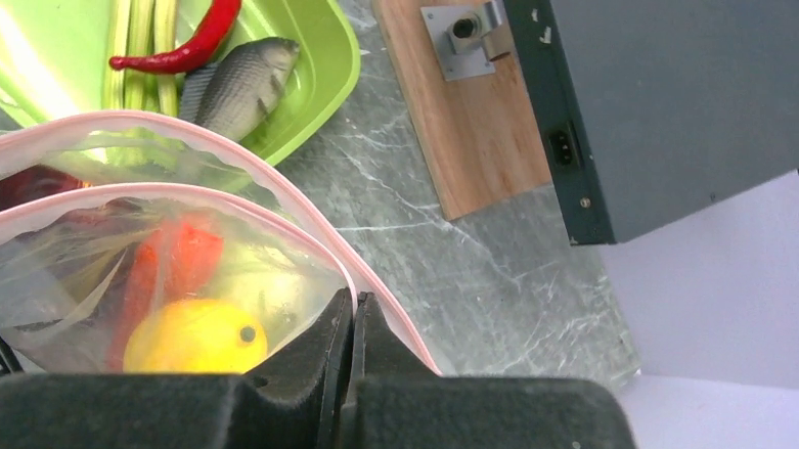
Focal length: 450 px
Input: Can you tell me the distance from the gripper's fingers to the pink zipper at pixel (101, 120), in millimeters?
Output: 97
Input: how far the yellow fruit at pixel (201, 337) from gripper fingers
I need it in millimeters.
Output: 80
